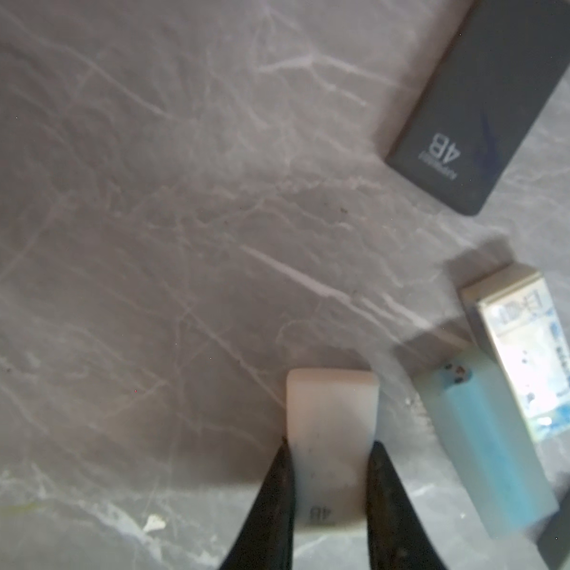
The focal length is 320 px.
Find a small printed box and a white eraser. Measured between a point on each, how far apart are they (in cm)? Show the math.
Small printed box: at (515, 325), depth ≈ 7.9 cm
White eraser: at (331, 398), depth ≈ 8.4 cm
Gap in the image plane ≈ 4.9 cm
Depth gap = 8.4 - 7.9 = 0.5 cm
Total distance = √(gap in the image plane² + depth gap²) = √(4.9² + 0.5²) = 4.9 cm
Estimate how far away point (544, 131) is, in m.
0.081
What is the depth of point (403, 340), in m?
0.092
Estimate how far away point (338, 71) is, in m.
0.078
